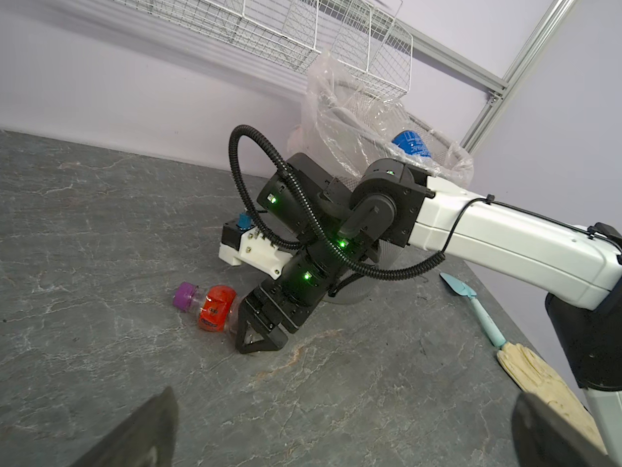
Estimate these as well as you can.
depth of the red-labelled bottle near (x=214, y=308)
Answer:
around 432 mm
On which side, left or right, of the fingers is the red-labelled bottle near (x=214, y=308)?
Answer:
left
